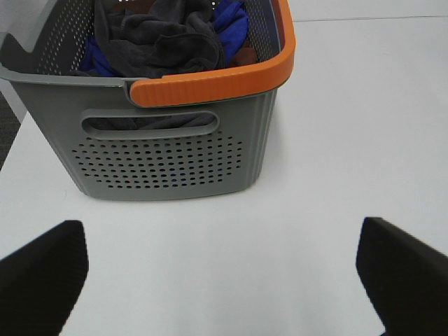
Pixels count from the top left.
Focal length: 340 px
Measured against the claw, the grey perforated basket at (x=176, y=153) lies left.
